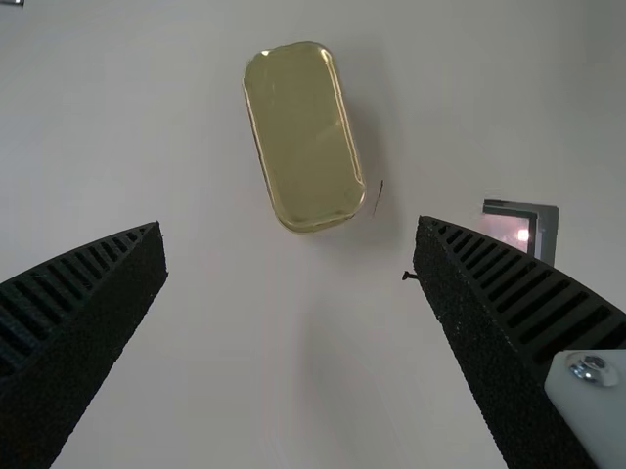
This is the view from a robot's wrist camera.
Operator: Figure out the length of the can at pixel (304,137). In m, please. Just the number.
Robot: 0.099
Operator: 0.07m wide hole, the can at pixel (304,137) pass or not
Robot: Yes.
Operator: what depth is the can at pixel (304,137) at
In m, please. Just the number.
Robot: 0.202
